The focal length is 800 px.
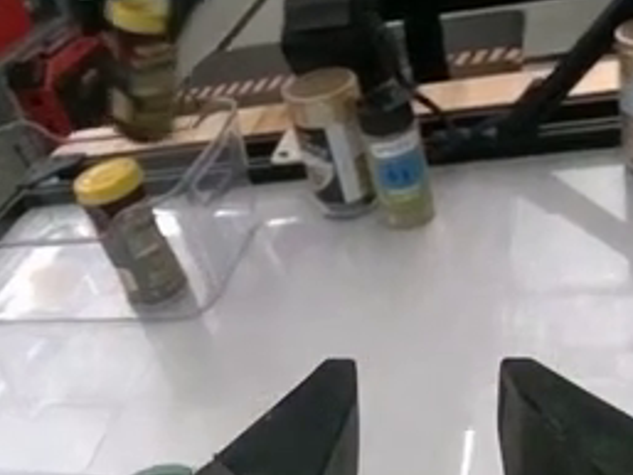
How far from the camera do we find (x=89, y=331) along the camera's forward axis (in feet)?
2.069

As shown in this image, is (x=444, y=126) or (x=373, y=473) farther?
(x=444, y=126)

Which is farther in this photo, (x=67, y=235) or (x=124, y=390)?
(x=67, y=235)

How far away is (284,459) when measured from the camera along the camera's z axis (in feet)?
0.246

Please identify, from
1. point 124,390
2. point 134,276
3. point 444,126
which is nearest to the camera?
point 124,390

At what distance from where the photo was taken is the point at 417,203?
0.628 m

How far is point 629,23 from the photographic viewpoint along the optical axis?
1.946 ft

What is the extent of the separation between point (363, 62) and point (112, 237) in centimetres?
24.9

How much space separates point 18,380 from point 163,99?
23.4 cm

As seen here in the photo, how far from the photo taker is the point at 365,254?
2.037 feet

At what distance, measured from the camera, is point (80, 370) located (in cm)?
59.1

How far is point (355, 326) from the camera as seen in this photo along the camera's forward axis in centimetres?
55.5

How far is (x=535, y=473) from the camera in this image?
8.7cm

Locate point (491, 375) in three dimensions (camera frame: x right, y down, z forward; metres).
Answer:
(0.107, 0.084, 0.482)

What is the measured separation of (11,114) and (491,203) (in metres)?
2.975

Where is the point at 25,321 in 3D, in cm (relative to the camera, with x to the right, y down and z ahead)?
(-23.8, 6.9, 66.5)

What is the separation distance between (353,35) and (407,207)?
5.80 inches

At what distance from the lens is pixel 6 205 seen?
2.676ft

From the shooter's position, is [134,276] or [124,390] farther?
[134,276]

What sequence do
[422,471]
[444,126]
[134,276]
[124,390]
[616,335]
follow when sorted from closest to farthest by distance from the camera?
[422,471] → [616,335] → [124,390] → [134,276] → [444,126]

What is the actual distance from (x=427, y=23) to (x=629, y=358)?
0.712m

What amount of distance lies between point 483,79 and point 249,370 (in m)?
0.441

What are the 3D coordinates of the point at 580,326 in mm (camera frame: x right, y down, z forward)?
(167, 56, 497)
